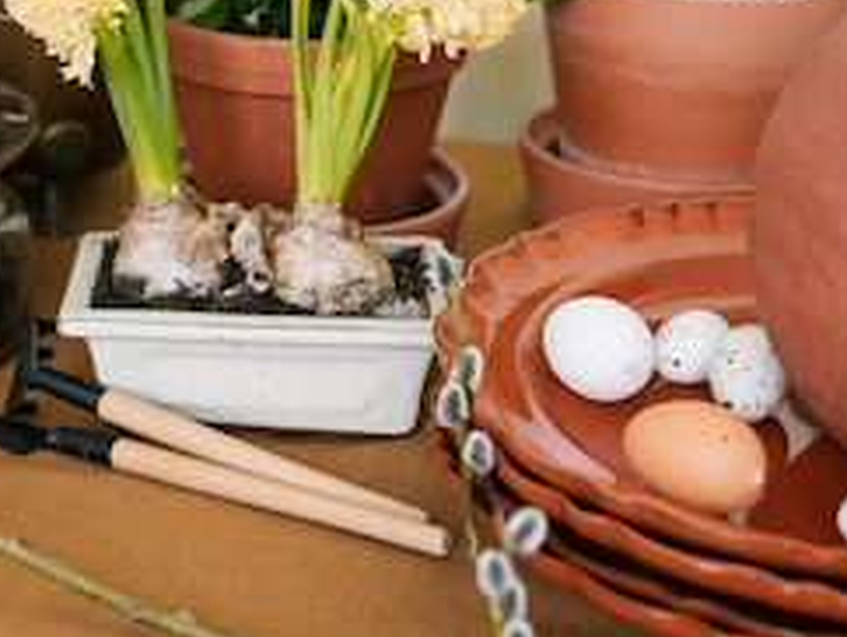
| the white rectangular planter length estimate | 16 centimetres |
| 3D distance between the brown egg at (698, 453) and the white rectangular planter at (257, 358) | 22 centimetres |
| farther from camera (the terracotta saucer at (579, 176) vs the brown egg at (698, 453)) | the terracotta saucer |
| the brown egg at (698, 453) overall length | 6 centimetres |
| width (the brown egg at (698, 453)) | 4 centimetres |
